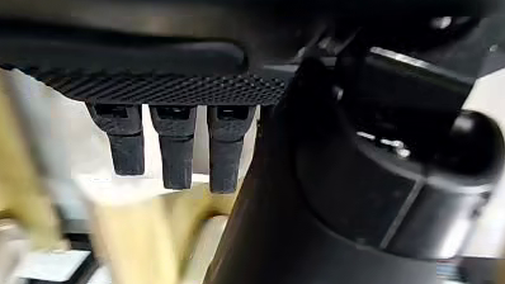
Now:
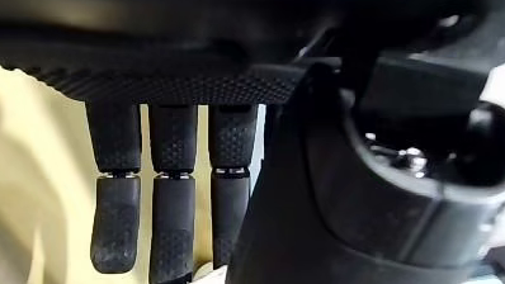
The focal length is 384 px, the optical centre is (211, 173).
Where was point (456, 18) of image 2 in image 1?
on the gripper
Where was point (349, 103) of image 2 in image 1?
on the gripper
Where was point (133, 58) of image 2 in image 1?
on the gripper
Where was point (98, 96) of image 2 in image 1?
on the gripper
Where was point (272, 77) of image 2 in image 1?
on the gripper
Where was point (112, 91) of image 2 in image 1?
on the gripper
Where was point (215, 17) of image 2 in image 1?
on the gripper
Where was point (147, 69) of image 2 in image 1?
on the gripper
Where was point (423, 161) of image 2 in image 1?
on the gripper
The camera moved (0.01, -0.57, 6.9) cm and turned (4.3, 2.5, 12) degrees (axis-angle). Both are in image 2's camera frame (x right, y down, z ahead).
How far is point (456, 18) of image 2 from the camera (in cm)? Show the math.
In image 1: it moves with the camera, so can't triangulate
Depth ≈ 4.7 cm
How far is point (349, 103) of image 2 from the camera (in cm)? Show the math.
In image 1: it moves with the camera, so can't triangulate
Depth ≈ 5.4 cm
